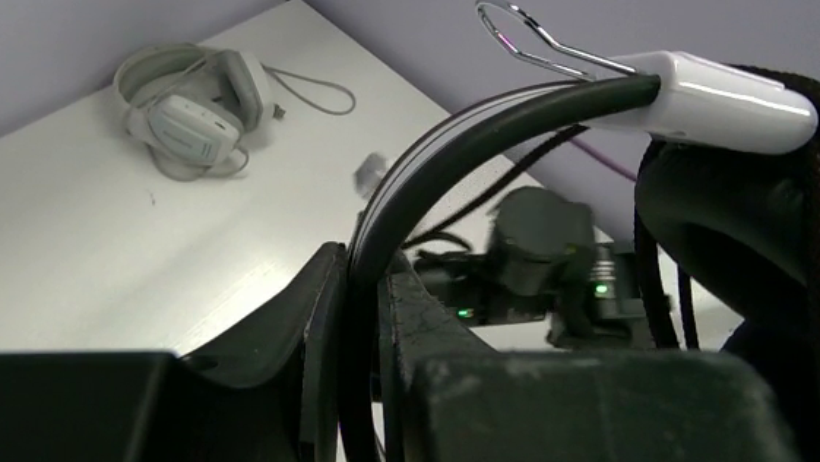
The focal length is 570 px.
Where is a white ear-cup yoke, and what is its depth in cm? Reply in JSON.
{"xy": [724, 101], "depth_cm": 11.8}
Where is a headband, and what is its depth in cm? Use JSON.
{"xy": [395, 184], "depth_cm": 12.2}
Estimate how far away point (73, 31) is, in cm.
69.7
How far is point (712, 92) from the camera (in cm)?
11.7
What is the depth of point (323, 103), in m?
0.883
